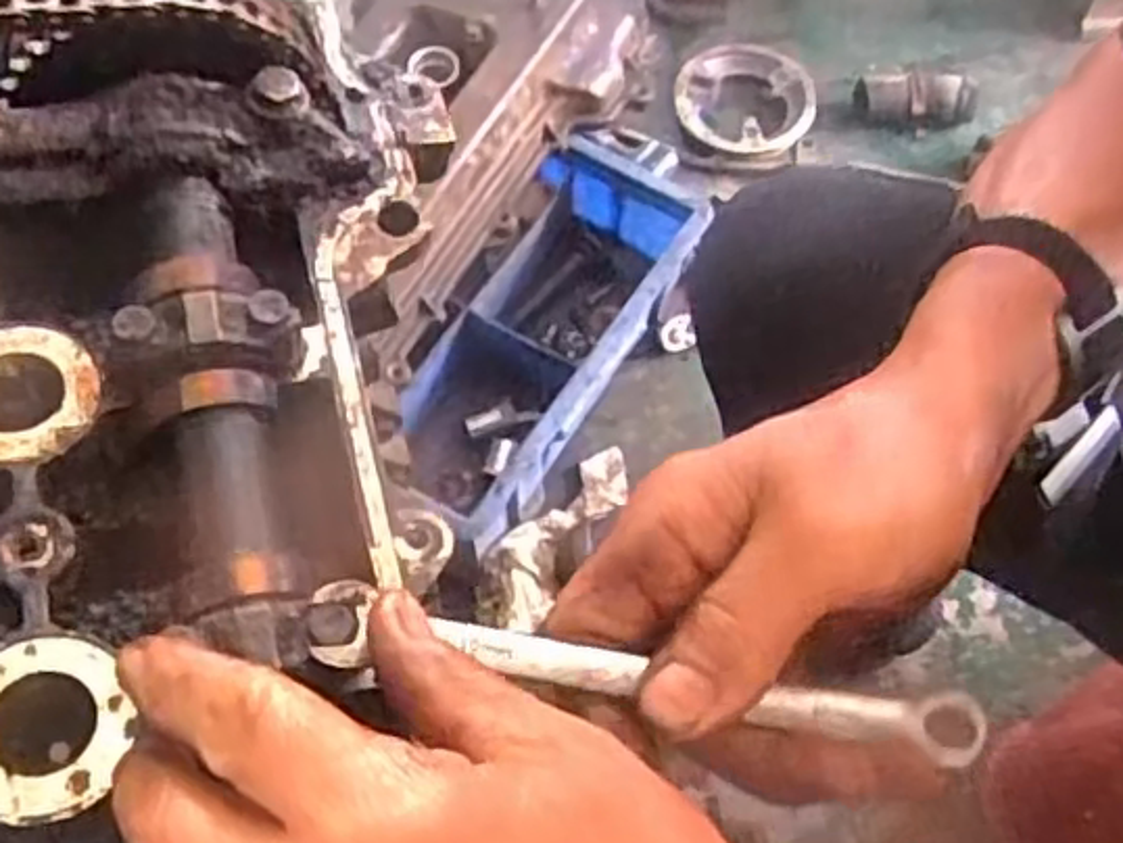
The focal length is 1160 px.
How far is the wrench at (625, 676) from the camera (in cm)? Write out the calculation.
Edge pixels: (306, 617), (988, 728)
Actual span across the view ≈ 15.8 cm
Apparent span = √((988 - 306)² + (728 - 617)²) = 691 px
Depth = focal length × actual span / apparent span = 1160 × 15.8 / 691 = 26.5 cm
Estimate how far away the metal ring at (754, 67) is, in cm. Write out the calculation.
Edge pixels: (672, 102), (817, 103)
Actual span across the view ≈ 12.8 cm
Apparent span = √((817 - 672)² + (103 - 102)²) = 145 px
Depth = focal length × actual span / apparent span = 1160 × 12.8 / 145 = 102.4 cm
